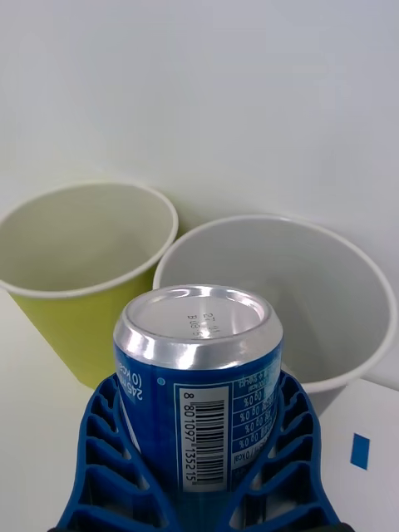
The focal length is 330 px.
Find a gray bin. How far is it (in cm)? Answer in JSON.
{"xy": [278, 299], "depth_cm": 40.5}
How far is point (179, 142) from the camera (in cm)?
35.5
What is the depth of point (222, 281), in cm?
38.9
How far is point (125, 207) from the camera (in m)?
0.421
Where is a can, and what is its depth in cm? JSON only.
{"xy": [200, 374], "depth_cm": 8.3}
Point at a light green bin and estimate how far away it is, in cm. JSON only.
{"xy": [83, 266], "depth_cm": 44.5}
